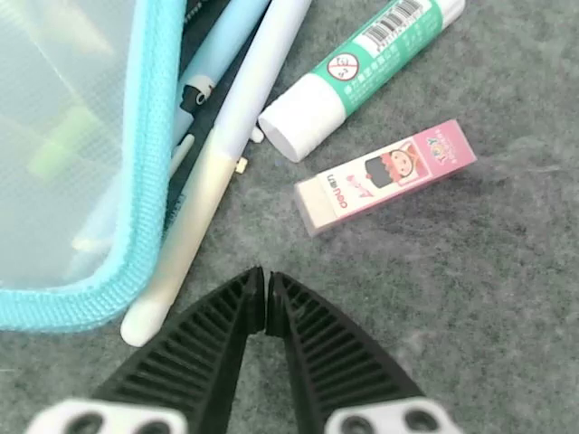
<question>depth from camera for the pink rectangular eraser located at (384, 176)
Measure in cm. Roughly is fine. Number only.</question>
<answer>13</answer>
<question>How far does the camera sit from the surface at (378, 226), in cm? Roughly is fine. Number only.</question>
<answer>14</answer>
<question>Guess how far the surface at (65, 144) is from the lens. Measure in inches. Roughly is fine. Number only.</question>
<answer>5</answer>
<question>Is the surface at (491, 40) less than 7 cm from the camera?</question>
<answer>no</answer>
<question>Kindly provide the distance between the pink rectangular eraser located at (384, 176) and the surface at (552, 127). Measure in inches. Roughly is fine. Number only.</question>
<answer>3</answer>
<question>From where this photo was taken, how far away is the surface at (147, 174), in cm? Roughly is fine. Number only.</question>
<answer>11</answer>
